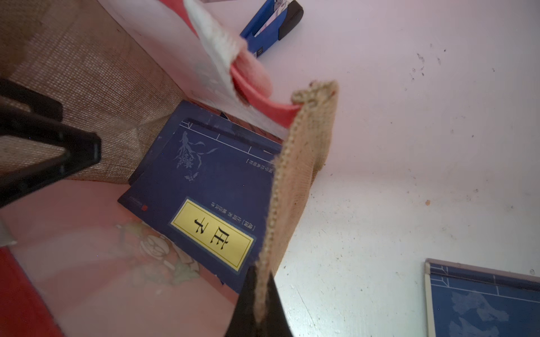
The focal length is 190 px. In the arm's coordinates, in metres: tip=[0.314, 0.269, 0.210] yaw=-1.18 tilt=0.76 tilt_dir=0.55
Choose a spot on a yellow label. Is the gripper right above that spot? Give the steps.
Yellow label: at (227, 242)
Going straight down, the gripper lands at: (281, 243)
Gap right in the image ≈ -0.051 m
Gap up in the image ≈ 0.007 m
Image right, in the arm's axes = (cos(yaw), sin(yaw)) = (cos(-1.18), sin(-1.18)) = (0.381, -0.925)
Image up, in the arm's axes = (-sin(yaw), cos(yaw)) = (0.925, 0.381)
Move = gap right · image right + gap up · image up = -0.051 · (0.381, -0.925) + 0.007 · (0.925, 0.381) = (-0.013, 0.050) m
Goal = tip + move = (0.314, 0.269) + (-0.013, 0.050) = (0.301, 0.319) m
Distance to move = √((-0.013)² + 0.050²) = 0.052 m
Lined up (within 0.02 m)? 0.052 ≥ 0.02, so no
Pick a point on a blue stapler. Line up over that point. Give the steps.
Blue stapler: at (278, 16)
Going straight down, the gripper lands at: (281, 243)
Gap right in the image ≈ 0.004 m
Gap up in the image ≈ 0.375 m
Image right, in the arm's axes = (cos(yaw), sin(yaw)) = (cos(-1.18), sin(-1.18)) = (0.381, -0.925)
Image up, in the arm's axes = (-sin(yaw), cos(yaw)) = (0.925, 0.381)
Move = gap right · image right + gap up · image up = 0.004 · (0.381, -0.925) + 0.375 · (0.925, 0.381) = (0.348, 0.139) m
Goal = tip + move = (0.314, 0.269) + (0.348, 0.139) = (0.662, 0.408) m
Distance to move = √(0.348² + 0.139²) = 0.375 m
Lined up already (within 0.02 m)? 0.375 ≥ 0.02, so no
